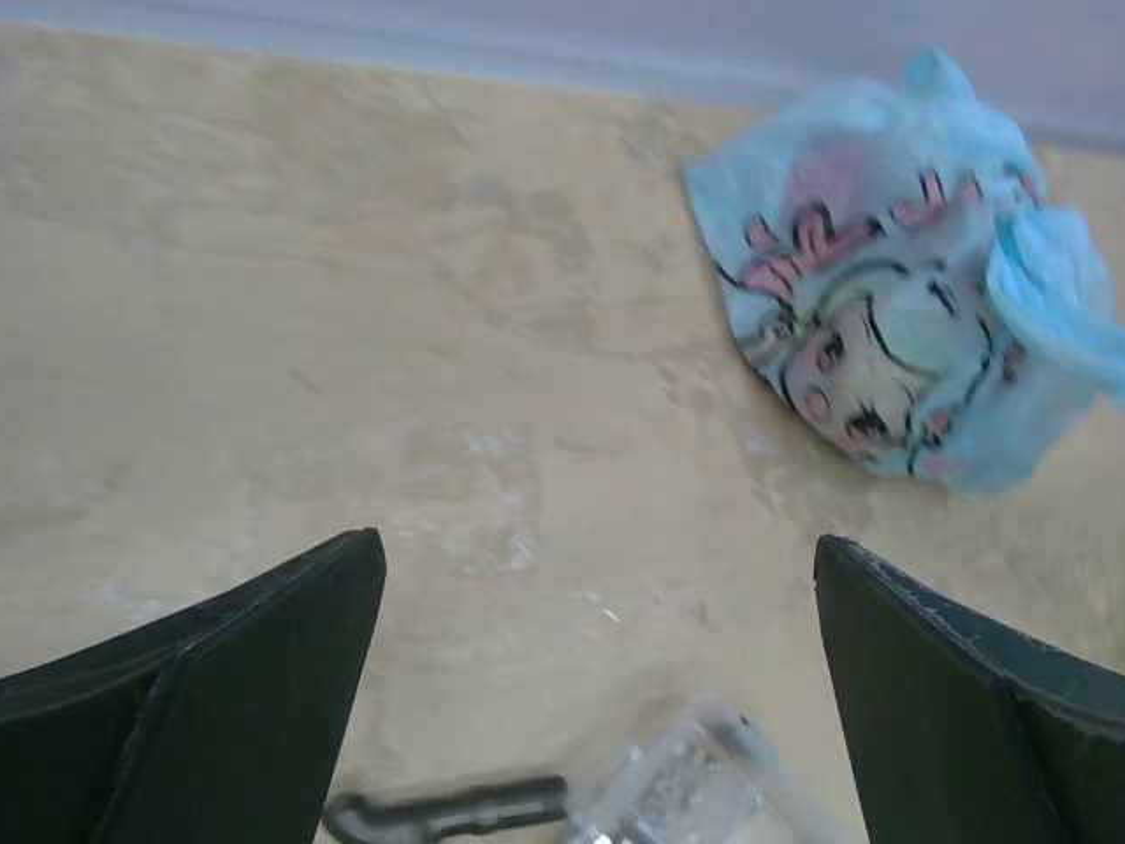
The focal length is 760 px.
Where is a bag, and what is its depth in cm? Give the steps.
Position in the image: (916, 285)
Opposite edges: (798, 104), (1030, 473)
Size in the image = √((1030 - 798)² + (473 - 104)²) = 436 px
Real size ≈ 25.2 cm
Depth = focal length · real size / size in the image = 760 · 25.2 / 436 = 43.9 cm
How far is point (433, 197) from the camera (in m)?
0.419
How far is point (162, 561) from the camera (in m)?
0.324
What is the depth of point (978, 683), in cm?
8.1
